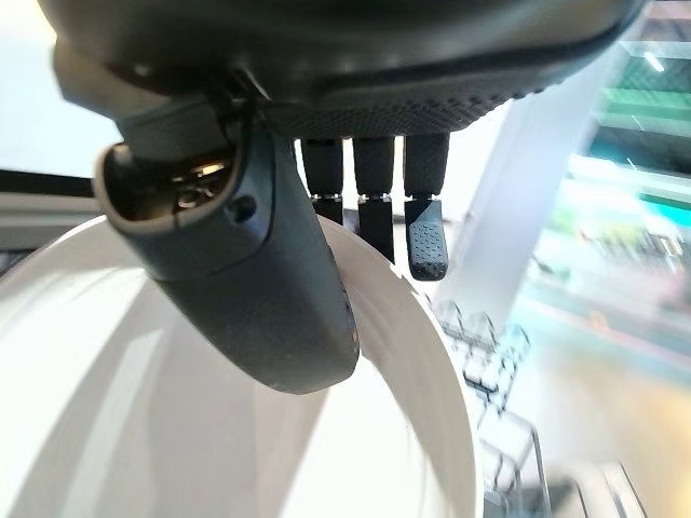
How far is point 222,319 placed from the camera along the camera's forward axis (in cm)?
6.8

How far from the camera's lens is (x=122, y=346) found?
0.13 metres

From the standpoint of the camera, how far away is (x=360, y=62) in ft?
0.15

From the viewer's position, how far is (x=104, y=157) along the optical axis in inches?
2.07

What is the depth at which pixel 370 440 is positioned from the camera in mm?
123

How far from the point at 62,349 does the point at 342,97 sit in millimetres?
128

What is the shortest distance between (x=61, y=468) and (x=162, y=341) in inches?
2.01

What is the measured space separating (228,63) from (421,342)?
100 millimetres

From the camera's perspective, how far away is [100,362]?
0.396 ft

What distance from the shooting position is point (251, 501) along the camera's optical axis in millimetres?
121

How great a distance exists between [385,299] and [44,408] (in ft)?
0.40

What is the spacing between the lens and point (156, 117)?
0.158 feet

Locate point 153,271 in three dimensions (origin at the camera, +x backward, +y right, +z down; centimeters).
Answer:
(-5.7, -3.3, 0.0)

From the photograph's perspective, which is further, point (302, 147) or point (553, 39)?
point (302, 147)

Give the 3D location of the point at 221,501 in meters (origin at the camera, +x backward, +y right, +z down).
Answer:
(-0.120, -0.046, 0.086)

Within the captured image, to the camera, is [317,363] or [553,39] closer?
[553,39]

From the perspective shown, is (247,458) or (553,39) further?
(247,458)

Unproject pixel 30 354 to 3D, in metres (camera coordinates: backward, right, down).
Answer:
(-0.107, -0.105, 0.028)

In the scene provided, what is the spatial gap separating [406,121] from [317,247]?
32mm

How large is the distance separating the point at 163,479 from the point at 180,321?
0.06 m

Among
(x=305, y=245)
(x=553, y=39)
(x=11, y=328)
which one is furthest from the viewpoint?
(x=11, y=328)

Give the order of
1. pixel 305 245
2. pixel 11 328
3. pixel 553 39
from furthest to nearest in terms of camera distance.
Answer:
pixel 11 328 → pixel 305 245 → pixel 553 39

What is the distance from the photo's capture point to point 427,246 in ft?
0.41
